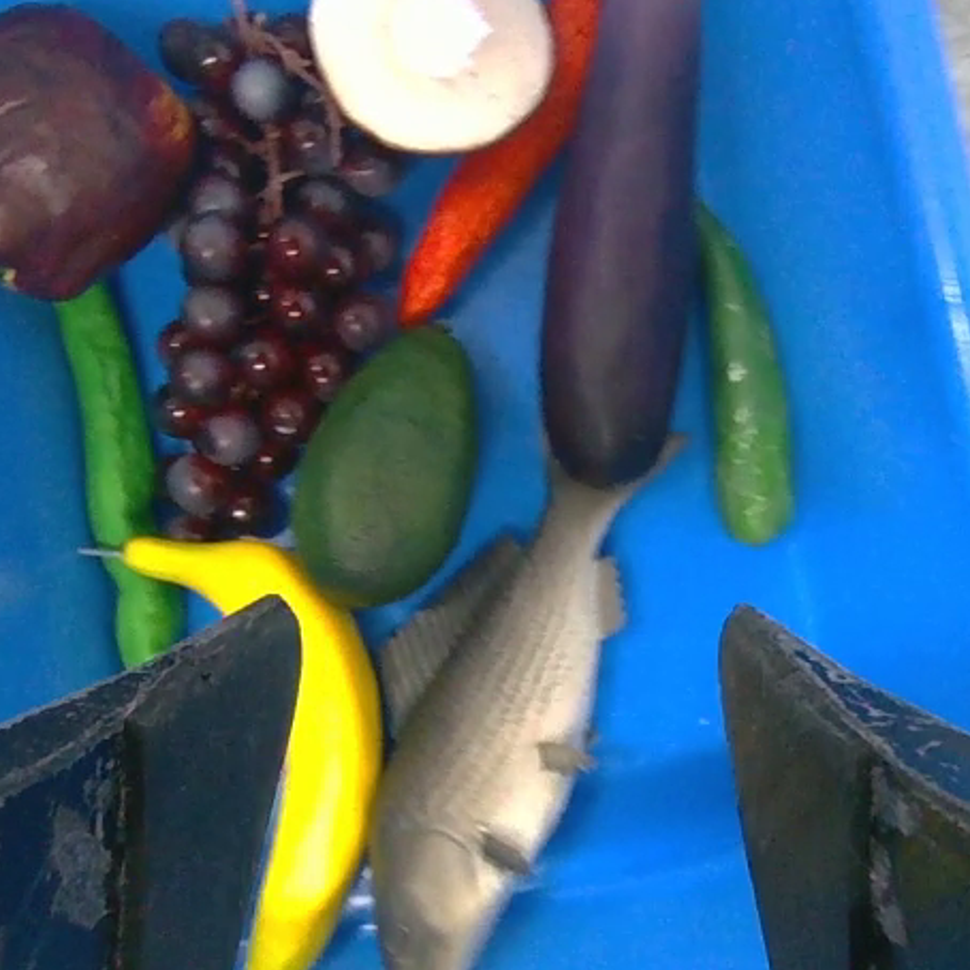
**Looking at the picture, what's the actual width of the avocado (millimeters)? Roughly is fine.**
53

**Quick one: depth of the avocado (millimeters)? Roughly is fine.**
289

**Find the depth of the purple eggplant at pixel (624,231). In millimeters, please. Roughly is fine.**
293

**How far does the avocado extend at its longest (millimeters)? Roughly is fine.**
97

